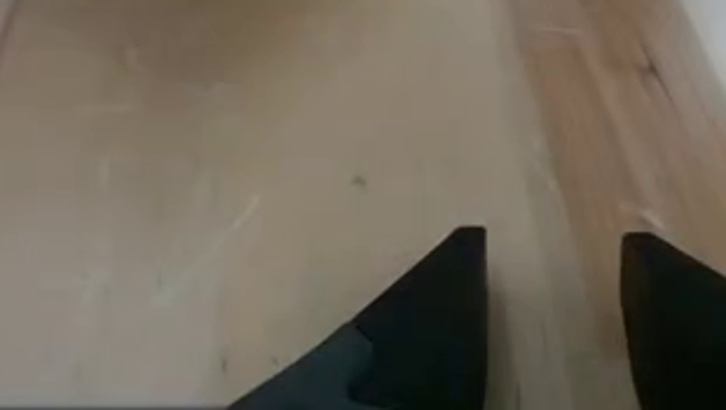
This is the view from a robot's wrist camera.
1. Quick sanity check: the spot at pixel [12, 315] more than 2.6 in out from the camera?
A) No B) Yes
B) Yes
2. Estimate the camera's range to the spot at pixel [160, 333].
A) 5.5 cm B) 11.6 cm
B) 11.6 cm
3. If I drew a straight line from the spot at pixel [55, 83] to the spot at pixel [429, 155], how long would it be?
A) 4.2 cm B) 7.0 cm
B) 7.0 cm
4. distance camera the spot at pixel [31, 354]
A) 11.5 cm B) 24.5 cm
A) 11.5 cm
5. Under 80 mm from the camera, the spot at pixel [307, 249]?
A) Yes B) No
B) No
